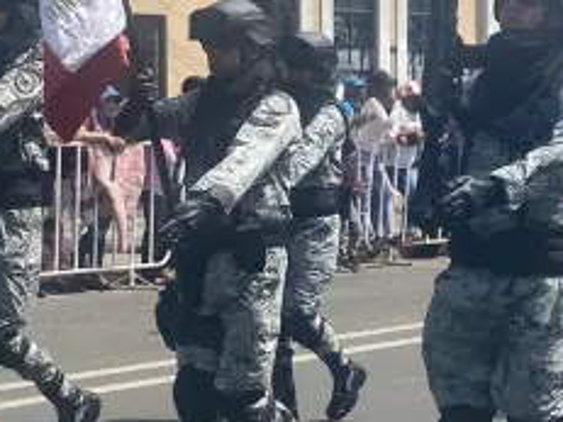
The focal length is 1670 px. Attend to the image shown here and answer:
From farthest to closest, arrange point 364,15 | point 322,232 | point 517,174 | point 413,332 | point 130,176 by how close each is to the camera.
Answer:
point 364,15, point 130,176, point 413,332, point 322,232, point 517,174

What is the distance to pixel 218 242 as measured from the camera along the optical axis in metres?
5.48

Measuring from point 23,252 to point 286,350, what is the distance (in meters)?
1.64

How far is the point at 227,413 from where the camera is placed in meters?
5.56

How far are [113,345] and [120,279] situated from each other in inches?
118

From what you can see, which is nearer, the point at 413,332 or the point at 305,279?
the point at 305,279

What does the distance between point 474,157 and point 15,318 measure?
232 centimetres

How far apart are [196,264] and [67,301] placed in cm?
703

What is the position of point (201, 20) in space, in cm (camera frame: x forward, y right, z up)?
(552, -26, 63)

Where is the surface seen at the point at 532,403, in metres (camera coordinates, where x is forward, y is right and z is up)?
(4.76, 0.72, -0.55)

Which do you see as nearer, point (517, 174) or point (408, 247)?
point (517, 174)

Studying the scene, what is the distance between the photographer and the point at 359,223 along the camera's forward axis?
14953 millimetres

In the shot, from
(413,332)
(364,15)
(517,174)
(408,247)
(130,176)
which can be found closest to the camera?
(517,174)

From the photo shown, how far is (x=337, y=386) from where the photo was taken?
800cm

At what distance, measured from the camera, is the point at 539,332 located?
4.74 m

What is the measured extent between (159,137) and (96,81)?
15.7 inches

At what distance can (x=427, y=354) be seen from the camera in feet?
16.0

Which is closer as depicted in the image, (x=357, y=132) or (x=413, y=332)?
(x=413, y=332)

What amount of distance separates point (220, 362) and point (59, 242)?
7.53 metres

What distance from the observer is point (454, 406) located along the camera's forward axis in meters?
4.83

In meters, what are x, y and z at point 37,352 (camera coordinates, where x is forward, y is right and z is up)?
(6.58, -0.95, -0.55)

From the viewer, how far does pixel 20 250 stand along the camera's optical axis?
6503mm

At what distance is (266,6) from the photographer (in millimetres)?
15295
